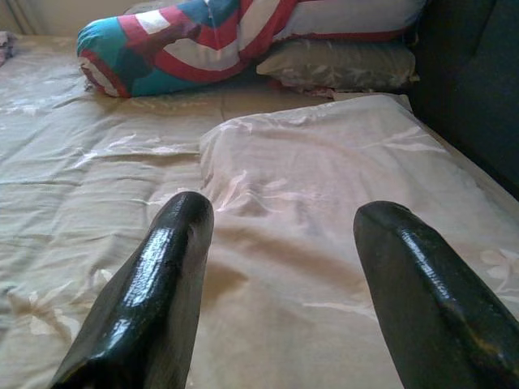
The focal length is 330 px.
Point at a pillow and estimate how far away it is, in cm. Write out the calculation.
Pixel: (349, 66)
Opposite edges: (261, 63), (414, 68)
Size in the image = sqrt((414 - 261)^2 + (68 - 63)^2) = 153 px
True size: about 40.1 cm
Depth = focal length * true size / size in the image = 330 * 40.1 / 153 = 86.5 cm
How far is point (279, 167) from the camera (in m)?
0.468
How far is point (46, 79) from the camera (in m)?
0.911
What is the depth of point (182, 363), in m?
0.069
